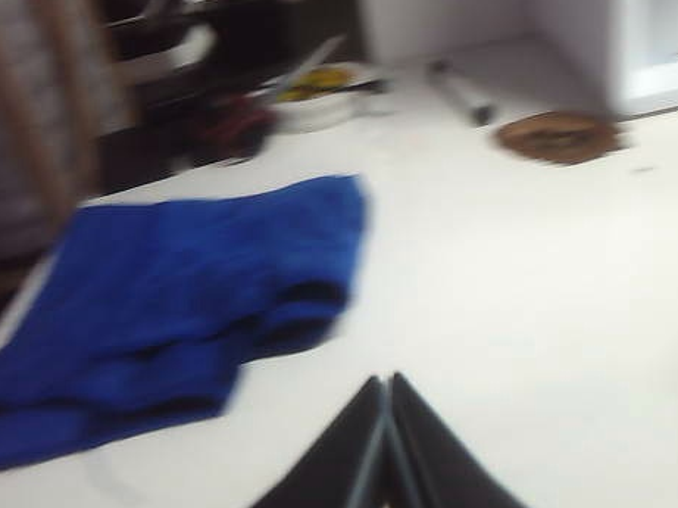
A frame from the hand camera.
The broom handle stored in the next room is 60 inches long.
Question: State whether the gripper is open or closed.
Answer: The gripper looks closed, with its two dark fingers together.

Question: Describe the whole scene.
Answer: A blurry view shows a white surface with a folded blue cloth on the left and dark gripper fingers at the bottom. Toward the back are a flat brown object, a dark stick-like item and a white round container with something yellow in it. More dark clutter and some brownish fabric are at the upper left.

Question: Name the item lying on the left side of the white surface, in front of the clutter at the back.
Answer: A folded blue cloth

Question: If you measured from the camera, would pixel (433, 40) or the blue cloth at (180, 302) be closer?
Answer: blue cloth at (180, 302)

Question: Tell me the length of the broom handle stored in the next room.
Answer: The broom handle is 60 inches long.

